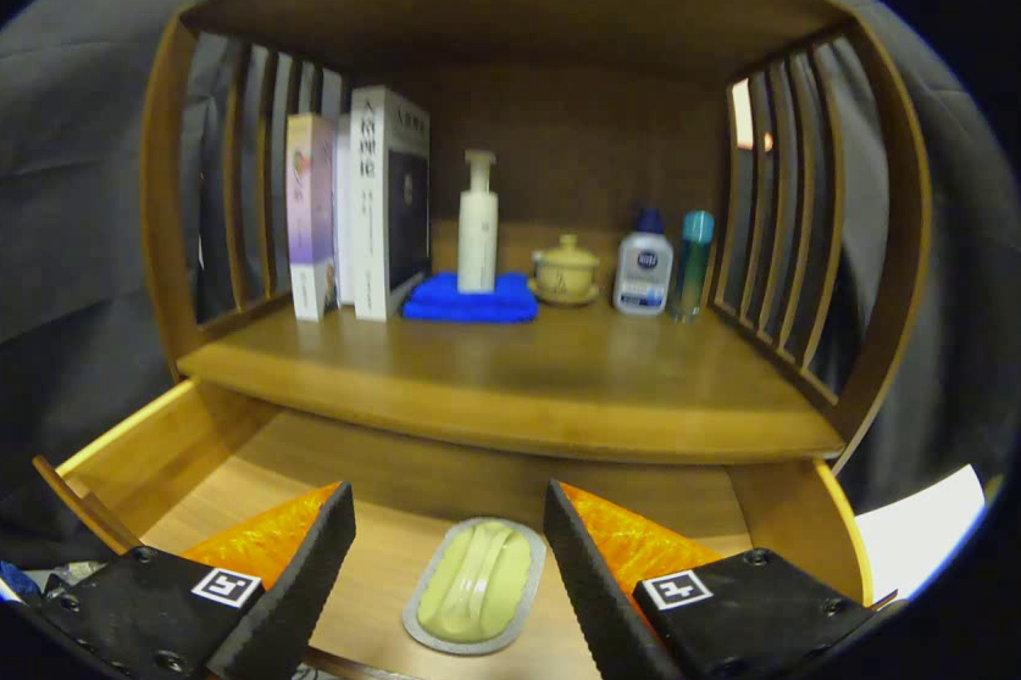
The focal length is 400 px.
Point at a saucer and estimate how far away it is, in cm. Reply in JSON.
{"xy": [555, 301], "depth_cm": 45.7}
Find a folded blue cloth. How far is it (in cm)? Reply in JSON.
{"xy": [470, 300], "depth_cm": 40.6}
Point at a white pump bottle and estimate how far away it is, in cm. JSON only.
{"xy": [477, 224], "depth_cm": 42.9}
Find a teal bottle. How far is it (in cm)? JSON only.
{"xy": [693, 261], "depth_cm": 39.8}
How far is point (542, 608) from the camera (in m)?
0.196
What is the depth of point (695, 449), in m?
0.198
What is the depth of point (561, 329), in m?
0.390
